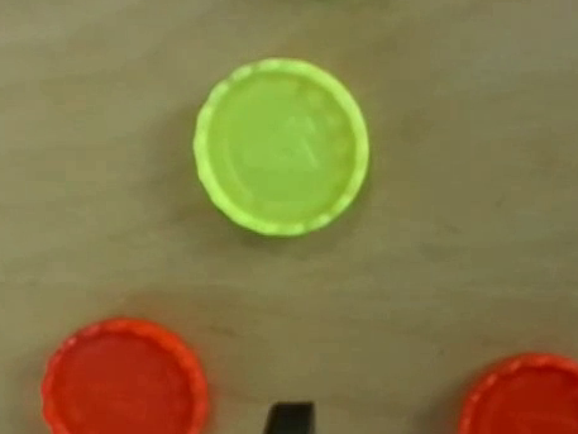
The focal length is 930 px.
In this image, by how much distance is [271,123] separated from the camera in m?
0.18

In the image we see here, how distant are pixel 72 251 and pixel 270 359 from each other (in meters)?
0.04

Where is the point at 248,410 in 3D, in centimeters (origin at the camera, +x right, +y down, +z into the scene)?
(-0.8, 3.9, 18.8)

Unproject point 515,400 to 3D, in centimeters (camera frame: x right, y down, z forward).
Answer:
(4.5, 3.6, 17.7)

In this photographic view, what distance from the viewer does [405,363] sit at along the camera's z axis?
183 mm

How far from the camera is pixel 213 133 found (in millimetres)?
178

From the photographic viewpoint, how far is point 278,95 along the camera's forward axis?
0.18m

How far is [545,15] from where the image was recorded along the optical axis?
175 mm

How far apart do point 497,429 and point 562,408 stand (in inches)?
0.53

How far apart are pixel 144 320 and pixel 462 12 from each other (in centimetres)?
8.6

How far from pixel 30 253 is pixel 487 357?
0.09 metres

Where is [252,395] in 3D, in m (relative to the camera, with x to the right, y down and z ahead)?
(-0.007, 0.036, 0.188)

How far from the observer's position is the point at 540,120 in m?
0.18

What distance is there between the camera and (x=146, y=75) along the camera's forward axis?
18.4 cm

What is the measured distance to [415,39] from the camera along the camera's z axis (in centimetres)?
17.8

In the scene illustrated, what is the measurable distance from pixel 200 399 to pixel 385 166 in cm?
5.8

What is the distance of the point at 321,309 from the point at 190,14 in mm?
61

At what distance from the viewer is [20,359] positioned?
0.19m
